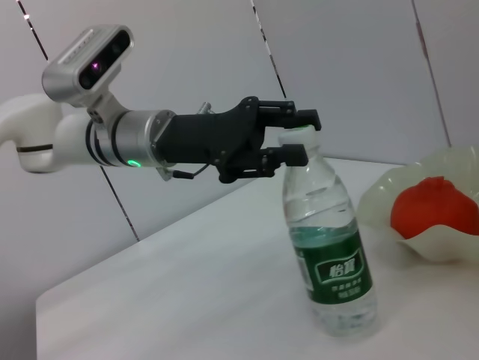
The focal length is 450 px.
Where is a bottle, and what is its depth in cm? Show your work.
Location: (319, 217)
Edge pixels: (297, 128), (351, 334)
Span in the image = sqrt((351 - 297)**2 + (334 - 128)**2) = 213 px
Real span ~ 19.0 cm
Depth = focal length * real span / span in the image = 450 * 19.0 / 213 = 40.1 cm
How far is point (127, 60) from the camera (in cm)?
82.3
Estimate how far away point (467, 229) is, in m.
0.44
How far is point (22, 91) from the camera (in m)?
0.76
